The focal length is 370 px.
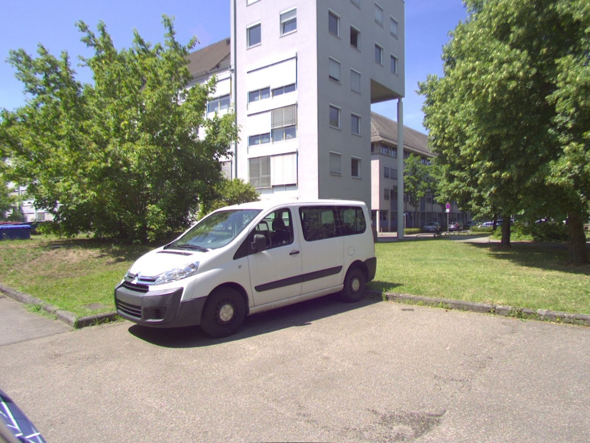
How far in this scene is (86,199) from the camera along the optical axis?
12.0 meters

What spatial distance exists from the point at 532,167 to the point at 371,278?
633 centimetres

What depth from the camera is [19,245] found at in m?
13.2

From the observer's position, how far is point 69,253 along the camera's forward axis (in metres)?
11.3

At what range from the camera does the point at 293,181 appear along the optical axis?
954 inches

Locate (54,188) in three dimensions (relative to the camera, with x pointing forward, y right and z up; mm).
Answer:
(11608, -7600, 1020)

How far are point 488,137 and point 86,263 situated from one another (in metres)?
11.8

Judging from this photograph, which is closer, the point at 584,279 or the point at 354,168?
the point at 584,279

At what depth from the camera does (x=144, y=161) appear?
36.6 feet

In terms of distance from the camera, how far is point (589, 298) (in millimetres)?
6436

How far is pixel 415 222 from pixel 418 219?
9.97 m

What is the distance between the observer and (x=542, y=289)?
288 inches

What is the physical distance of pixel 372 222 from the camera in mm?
7567

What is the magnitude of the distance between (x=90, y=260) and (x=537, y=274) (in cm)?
1216

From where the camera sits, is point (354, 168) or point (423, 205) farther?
point (423, 205)

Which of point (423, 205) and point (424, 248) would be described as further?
point (423, 205)

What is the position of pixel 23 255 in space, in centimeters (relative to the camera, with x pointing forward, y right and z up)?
(1102, -814, -100)

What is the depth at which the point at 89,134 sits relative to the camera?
40.0 feet

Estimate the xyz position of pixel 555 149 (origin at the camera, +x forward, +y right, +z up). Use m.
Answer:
(9.77, 6.93, 1.85)

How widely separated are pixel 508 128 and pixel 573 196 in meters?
2.66

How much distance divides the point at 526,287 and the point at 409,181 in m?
46.9

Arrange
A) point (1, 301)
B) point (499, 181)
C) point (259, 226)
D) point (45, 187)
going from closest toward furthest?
point (259, 226), point (1, 301), point (499, 181), point (45, 187)

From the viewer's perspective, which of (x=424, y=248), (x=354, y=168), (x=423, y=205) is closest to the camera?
(x=424, y=248)
